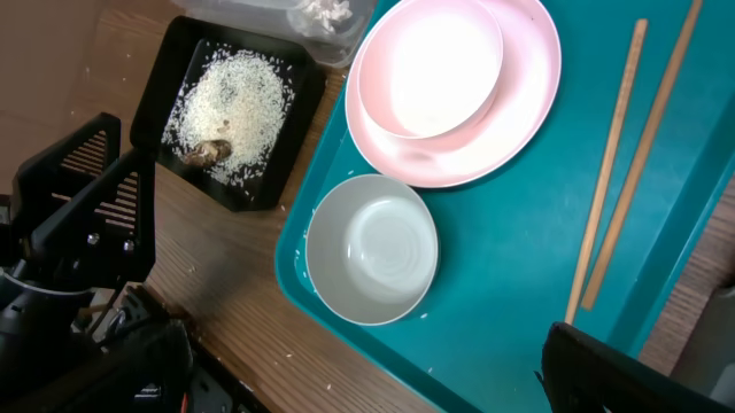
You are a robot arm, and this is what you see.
[request] Let's figure out how wide the white bowl @ 371,236 is.
[reply] around 11.5 centimeters
[request] Find the real distance, not the image one, between the pale pink plate @ 440,162 and the white bowl @ 371,236.
[reply] around 9.3 centimeters
[request] Please report the distance between the lens and the white bowl @ 371,236.
[reply] around 34.7 centimeters
